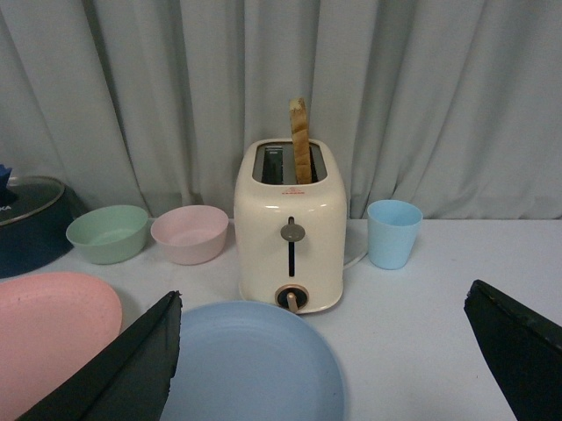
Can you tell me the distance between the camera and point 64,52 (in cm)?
46.1

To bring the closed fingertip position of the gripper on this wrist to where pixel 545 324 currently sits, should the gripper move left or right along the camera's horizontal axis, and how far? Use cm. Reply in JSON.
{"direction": "right", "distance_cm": 4.9}

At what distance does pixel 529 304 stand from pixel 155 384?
0.516 m

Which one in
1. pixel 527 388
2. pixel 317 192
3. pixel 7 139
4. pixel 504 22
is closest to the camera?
pixel 527 388

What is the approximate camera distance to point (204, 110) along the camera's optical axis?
19.71 inches

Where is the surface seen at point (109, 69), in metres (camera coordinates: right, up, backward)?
(-0.247, 0.209, -0.498)

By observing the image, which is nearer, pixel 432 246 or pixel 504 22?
pixel 504 22

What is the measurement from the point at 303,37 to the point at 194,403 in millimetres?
452

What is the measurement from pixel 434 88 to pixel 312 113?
170mm

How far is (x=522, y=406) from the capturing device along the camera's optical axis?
0.255ft

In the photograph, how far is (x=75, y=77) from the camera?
48.0 cm

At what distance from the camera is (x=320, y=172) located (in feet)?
1.386

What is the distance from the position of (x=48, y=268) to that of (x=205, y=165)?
282 millimetres

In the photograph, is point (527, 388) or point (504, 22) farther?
point (504, 22)

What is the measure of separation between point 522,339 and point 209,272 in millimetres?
466

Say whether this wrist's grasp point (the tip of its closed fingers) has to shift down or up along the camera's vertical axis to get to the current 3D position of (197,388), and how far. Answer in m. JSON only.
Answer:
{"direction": "down", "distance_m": 0.151}

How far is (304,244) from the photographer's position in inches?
14.67

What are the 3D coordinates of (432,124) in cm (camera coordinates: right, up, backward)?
(22.1, 13.2, -50.9)

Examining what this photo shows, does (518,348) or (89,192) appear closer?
(518,348)

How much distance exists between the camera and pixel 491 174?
1.843 feet

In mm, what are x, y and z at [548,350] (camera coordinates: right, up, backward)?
(53, -27, -68)

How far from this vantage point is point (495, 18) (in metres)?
0.441

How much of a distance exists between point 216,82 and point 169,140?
0.386ft

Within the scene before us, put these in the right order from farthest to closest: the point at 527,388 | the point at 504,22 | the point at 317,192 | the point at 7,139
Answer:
the point at 7,139, the point at 504,22, the point at 317,192, the point at 527,388

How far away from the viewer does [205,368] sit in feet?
1.201

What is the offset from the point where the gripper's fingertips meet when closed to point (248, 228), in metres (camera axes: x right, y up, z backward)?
(-0.043, 0.008, -0.274)

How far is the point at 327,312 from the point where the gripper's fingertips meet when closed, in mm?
360
